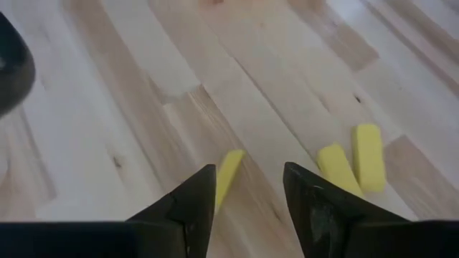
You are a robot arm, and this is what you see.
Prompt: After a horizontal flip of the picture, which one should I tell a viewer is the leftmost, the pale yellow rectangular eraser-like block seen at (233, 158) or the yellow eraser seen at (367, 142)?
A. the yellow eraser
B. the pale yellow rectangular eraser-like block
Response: A. the yellow eraser

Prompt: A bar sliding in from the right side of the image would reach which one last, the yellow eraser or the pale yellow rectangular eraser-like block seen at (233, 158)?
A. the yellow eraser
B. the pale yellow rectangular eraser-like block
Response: B. the pale yellow rectangular eraser-like block

